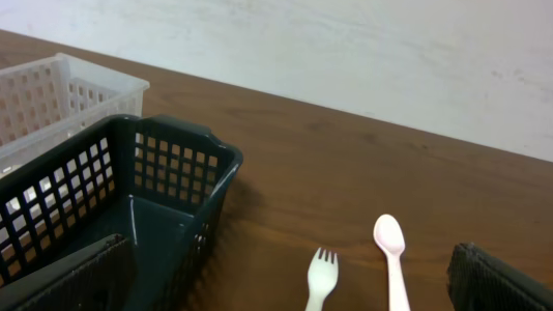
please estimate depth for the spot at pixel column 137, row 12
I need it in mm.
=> Around 570 mm.
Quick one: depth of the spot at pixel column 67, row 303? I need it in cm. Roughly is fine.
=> Around 7 cm.
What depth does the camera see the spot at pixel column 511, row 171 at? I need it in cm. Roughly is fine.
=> Around 54 cm.
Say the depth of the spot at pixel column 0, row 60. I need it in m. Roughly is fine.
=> Around 0.54 m.
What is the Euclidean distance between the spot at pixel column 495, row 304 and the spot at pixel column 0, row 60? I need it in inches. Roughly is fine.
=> Around 27 in.
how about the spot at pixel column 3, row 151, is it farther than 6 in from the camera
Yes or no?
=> Yes.
